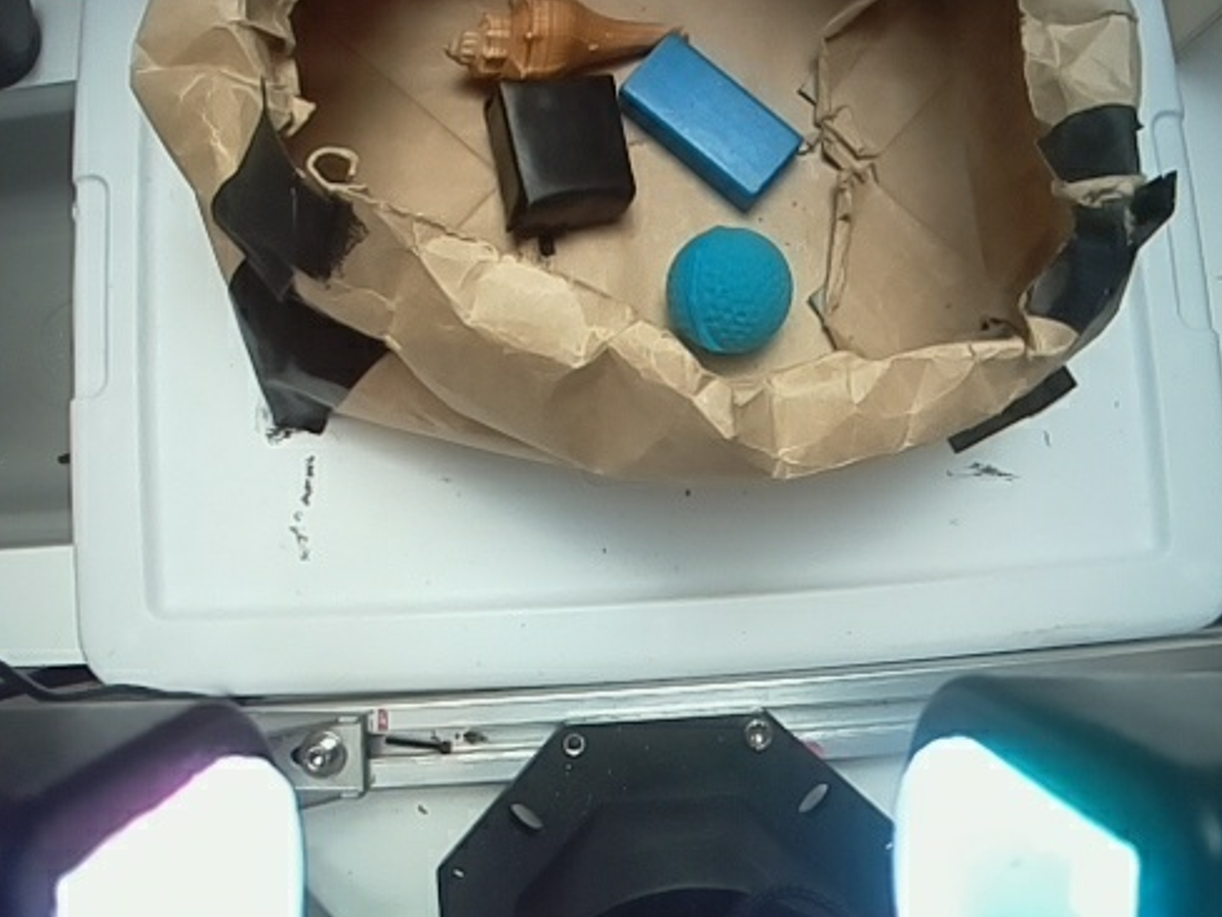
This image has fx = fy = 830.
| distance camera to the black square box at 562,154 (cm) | 27.3 |
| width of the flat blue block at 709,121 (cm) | 3.3 |
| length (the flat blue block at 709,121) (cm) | 6.2 |
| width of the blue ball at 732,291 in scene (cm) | 4.1 |
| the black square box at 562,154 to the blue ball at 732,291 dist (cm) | 7.3 |
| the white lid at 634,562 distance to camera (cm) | 28.5 |
